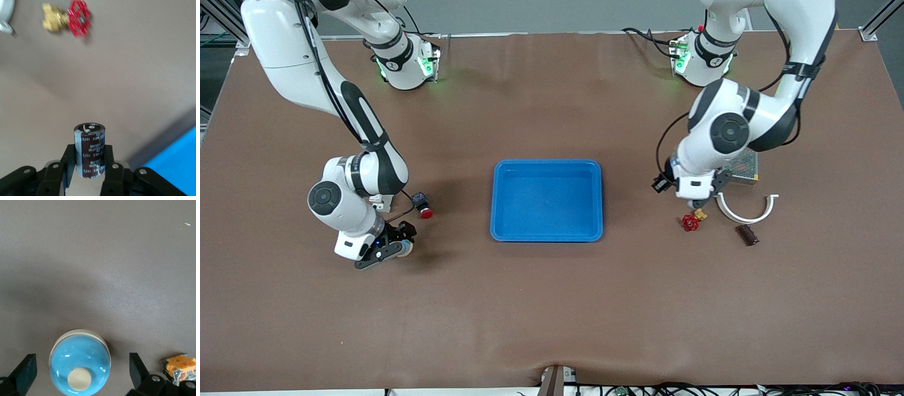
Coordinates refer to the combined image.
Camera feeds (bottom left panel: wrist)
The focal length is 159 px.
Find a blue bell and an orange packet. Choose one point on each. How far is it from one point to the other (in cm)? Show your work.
Blue bell: at (80, 368), depth: about 13.3 cm
Orange packet: at (184, 368), depth: about 14.9 cm
Gap across the image: about 9.8 cm
Depth gap = 14.9 - 13.3 = 1.6 cm
Straight-line distance = sqrt(gap across the image^2 + depth gap^2) = sqrt(9.8^2 + 1.6^2) = 9.9 cm
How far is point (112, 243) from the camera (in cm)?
16.7
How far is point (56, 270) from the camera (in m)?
0.167
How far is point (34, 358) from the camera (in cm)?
14.5
